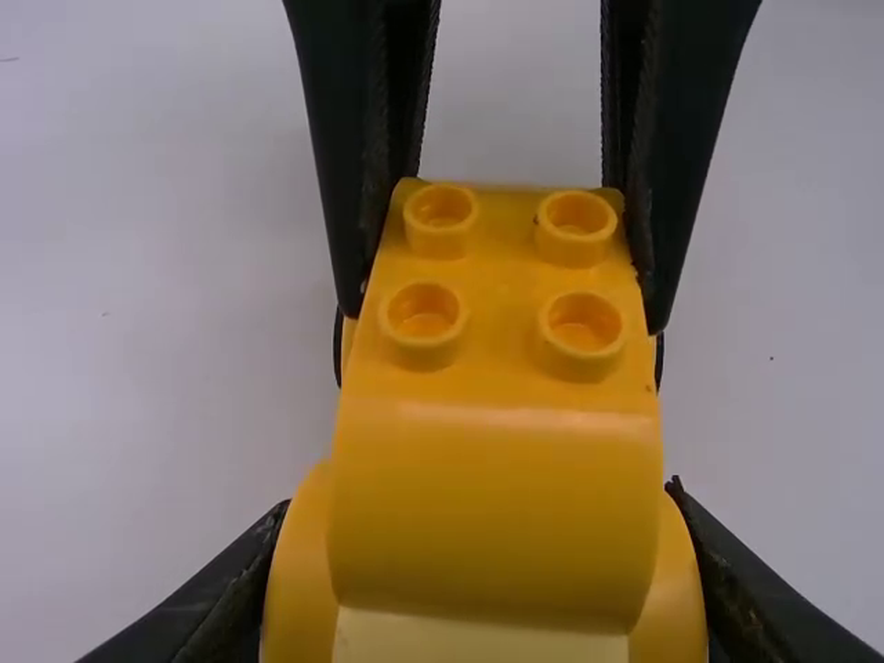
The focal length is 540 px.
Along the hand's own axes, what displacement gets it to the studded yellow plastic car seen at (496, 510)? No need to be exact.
4 millimetres right / 32 millimetres up / 28 millimetres back
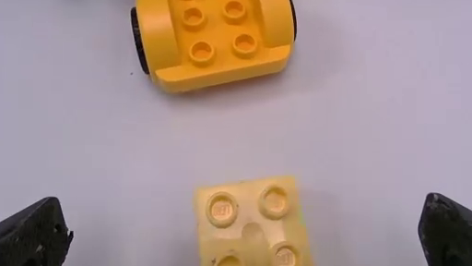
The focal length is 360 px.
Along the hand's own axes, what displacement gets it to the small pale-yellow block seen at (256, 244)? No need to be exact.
4 millimetres right / 14 millimetres down / 3 millimetres forward
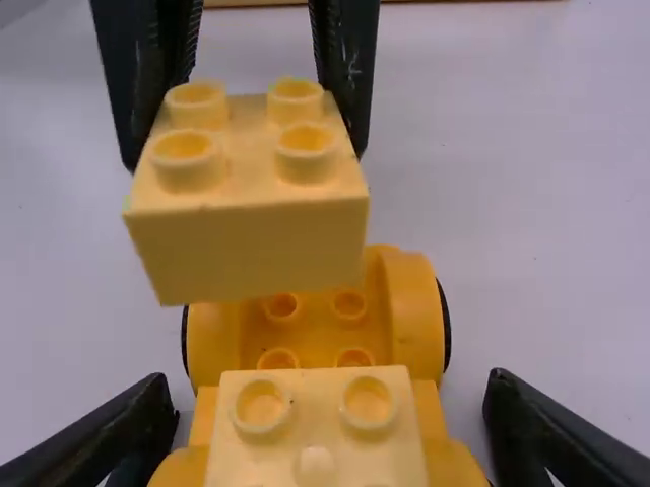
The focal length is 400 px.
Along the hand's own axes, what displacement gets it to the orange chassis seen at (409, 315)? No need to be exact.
17 millimetres right / 23 millimetres up / 0 millimetres forward
